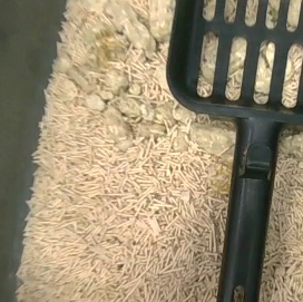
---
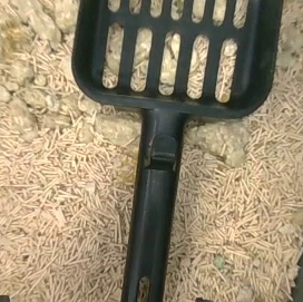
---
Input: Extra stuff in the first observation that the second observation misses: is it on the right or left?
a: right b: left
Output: b
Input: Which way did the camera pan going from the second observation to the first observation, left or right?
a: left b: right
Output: a
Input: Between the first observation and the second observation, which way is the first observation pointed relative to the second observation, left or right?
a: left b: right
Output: a
